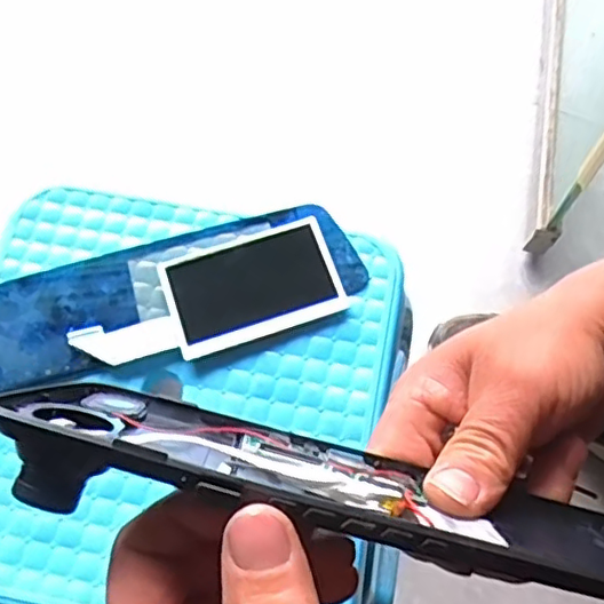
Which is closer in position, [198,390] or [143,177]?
[198,390]

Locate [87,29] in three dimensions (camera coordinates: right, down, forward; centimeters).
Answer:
(-42.7, -54.3, 138.2)

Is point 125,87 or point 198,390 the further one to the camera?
point 125,87

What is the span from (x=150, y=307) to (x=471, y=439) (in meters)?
0.24

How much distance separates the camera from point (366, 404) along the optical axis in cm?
41.1

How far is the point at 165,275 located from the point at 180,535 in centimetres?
23.9

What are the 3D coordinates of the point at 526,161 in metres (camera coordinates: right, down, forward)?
(0.322, -0.201, 0.995)

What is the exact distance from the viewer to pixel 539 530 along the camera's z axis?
25.5 cm

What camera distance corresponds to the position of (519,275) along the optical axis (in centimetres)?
94.3

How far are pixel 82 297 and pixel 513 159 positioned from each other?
79.9cm

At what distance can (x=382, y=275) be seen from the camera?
1.434 ft

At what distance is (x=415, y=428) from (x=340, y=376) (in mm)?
145

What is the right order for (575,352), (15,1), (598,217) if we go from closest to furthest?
(575,352) → (598,217) → (15,1)

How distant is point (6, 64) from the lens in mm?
1361

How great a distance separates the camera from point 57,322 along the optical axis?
0.43 m

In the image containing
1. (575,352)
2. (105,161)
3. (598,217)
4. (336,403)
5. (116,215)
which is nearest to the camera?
(575,352)

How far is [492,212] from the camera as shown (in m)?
1.06

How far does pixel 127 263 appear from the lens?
442 millimetres

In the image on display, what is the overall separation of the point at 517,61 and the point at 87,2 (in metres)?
0.83

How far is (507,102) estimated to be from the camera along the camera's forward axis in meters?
1.19

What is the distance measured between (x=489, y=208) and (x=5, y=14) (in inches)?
38.95

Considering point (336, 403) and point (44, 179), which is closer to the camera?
point (336, 403)

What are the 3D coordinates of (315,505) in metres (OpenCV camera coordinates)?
(0.004, 0.057, 0.194)
